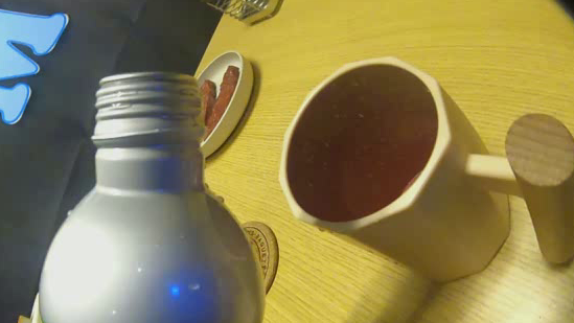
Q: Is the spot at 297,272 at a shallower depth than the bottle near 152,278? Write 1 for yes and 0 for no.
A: 0
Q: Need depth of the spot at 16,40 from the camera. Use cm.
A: 56cm
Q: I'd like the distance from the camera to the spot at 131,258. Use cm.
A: 6cm
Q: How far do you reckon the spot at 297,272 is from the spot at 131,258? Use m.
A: 0.19m
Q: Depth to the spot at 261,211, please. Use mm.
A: 313mm
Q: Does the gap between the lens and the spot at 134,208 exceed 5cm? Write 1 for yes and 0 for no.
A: 1
